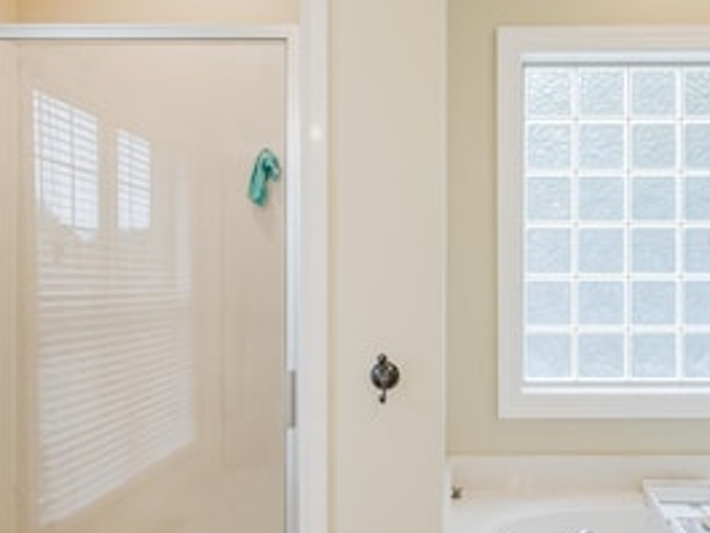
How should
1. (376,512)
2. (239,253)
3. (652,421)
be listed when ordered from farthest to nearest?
(652,421) > (239,253) > (376,512)

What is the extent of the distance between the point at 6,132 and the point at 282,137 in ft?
2.10

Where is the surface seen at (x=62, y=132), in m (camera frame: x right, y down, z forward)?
(-0.67, -0.31, 1.94)

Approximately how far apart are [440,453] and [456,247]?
107cm

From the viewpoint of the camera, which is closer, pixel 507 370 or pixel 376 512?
pixel 376 512

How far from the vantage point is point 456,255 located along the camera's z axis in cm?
246

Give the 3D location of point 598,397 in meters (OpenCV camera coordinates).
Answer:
(0.82, 0.44, 2.36)

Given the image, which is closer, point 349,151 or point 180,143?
point 349,151

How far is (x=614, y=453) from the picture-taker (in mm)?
2345

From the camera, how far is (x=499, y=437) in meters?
2.43

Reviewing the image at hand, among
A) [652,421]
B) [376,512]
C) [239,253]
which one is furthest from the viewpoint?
[652,421]

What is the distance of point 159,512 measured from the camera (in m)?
1.91

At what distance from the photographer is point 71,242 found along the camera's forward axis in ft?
6.31

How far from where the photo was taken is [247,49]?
1.77m

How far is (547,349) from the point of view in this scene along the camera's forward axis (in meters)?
2.52

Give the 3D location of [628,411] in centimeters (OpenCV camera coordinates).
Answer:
(92, 49, 234)

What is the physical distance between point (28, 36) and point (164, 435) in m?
0.96

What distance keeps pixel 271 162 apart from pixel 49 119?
55cm

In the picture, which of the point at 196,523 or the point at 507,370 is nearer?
the point at 196,523

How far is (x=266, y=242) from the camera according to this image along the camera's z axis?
1.77 m

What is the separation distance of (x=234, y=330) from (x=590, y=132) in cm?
146

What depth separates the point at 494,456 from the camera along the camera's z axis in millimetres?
2420

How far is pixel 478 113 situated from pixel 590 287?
72 centimetres
